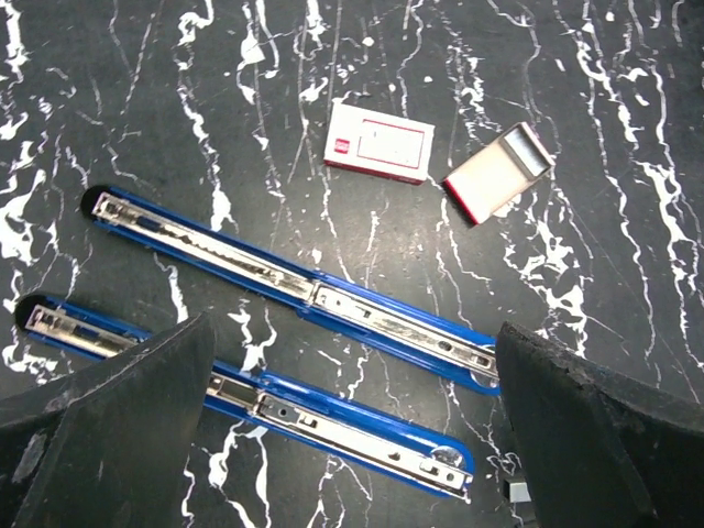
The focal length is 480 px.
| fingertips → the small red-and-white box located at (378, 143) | 0.192 m. |
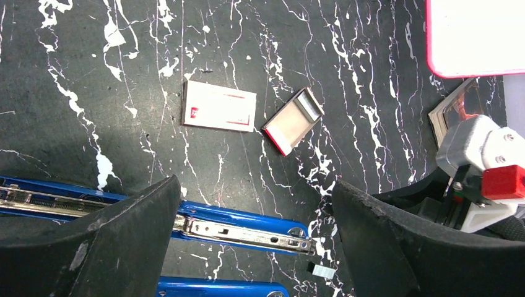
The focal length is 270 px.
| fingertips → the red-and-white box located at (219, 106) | 0.120 m. |
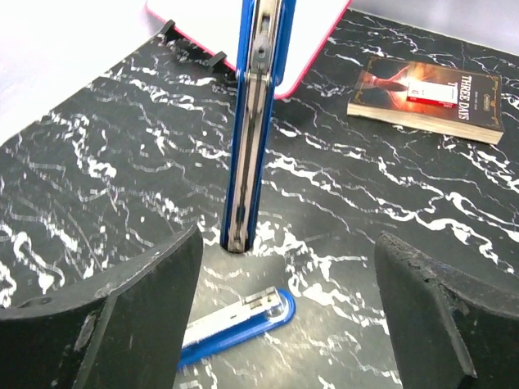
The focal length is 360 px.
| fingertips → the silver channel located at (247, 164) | 0.104 m. |
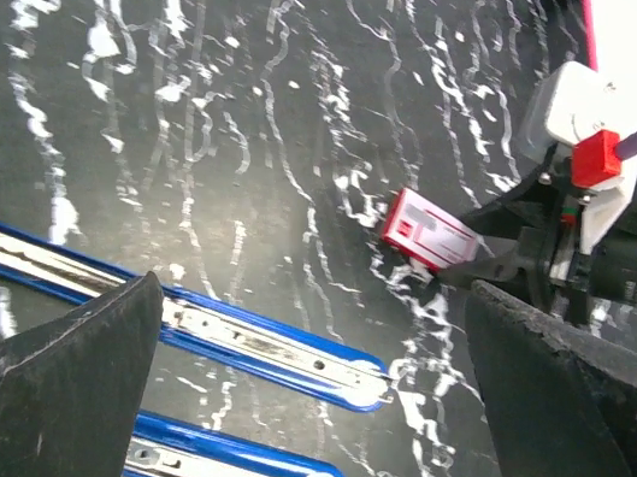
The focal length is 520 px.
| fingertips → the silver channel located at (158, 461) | 0.174 m. |
